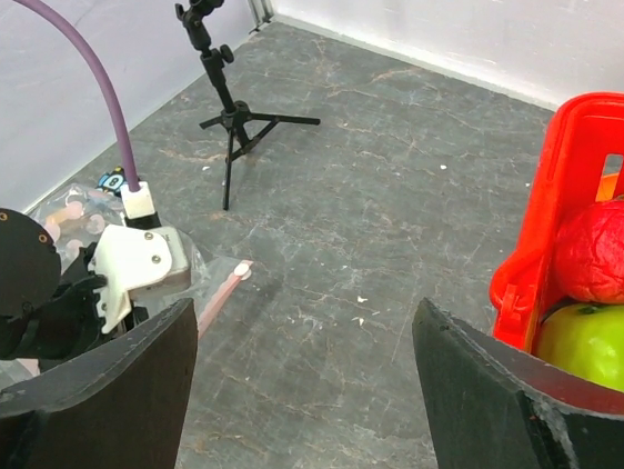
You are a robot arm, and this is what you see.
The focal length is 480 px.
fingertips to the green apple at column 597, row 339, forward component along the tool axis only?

5.0 cm

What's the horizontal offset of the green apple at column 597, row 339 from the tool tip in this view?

right: 16.3 cm

